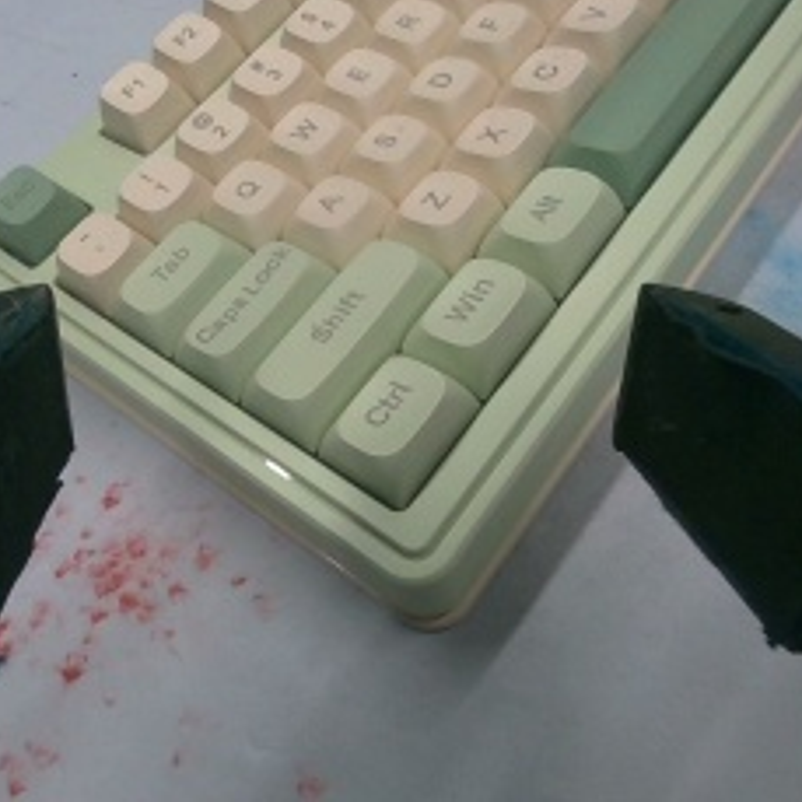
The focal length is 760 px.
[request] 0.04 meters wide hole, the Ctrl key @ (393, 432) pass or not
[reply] Yes.
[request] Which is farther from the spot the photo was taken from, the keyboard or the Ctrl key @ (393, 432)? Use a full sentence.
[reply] For the keyboard versus the Ctrl key @ (393, 432), the deeper object is the keyboard.
